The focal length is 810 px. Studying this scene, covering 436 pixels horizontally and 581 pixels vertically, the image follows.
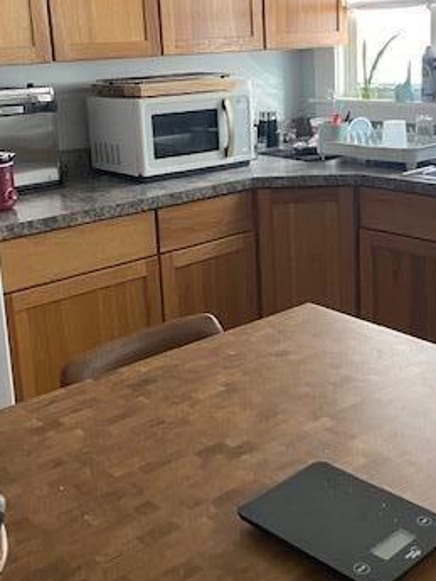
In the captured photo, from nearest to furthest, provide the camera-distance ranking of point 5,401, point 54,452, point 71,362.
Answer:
point 54,452 < point 71,362 < point 5,401

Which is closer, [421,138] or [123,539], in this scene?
[123,539]

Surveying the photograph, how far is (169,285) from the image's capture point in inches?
111

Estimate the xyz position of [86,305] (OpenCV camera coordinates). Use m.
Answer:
(-0.42, 0.05, 2.63)

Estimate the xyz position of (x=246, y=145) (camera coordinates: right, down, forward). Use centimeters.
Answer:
(11, -56, 311)

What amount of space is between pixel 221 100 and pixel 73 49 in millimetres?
577

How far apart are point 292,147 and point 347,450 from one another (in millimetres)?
2551

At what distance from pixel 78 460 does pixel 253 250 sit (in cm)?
204

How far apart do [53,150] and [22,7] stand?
507 millimetres

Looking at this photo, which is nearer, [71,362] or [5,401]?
[71,362]

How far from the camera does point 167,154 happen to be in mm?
2918

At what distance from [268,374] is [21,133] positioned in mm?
1832

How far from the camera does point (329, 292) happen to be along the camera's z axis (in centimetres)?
303

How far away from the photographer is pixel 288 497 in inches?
36.4

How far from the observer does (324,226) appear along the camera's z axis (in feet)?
9.73

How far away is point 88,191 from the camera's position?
282 centimetres

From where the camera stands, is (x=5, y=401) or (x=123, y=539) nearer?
(x=123, y=539)

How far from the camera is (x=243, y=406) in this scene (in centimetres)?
117

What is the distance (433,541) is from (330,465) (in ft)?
0.60

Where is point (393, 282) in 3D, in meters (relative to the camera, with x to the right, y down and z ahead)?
(0.62, -0.03, 2.85)

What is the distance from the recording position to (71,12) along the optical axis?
271cm

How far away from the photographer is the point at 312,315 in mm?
1513

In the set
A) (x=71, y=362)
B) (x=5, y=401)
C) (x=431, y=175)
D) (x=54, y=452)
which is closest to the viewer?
(x=54, y=452)
